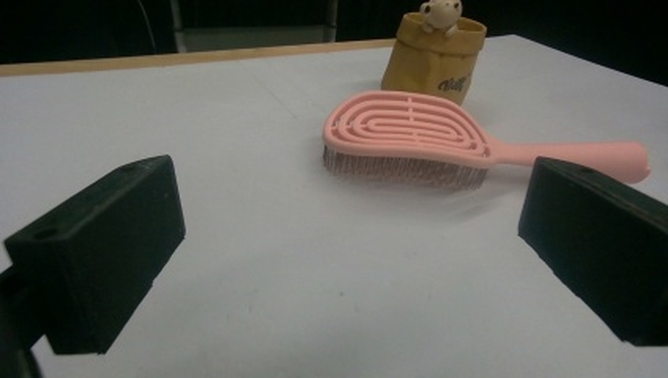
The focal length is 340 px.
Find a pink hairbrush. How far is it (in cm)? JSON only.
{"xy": [418, 137], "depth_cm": 22.1}
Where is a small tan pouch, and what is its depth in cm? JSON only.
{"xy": [434, 60], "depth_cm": 28.8}
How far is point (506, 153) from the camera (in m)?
0.23
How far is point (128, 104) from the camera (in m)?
0.28
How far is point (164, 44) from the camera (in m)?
1.49
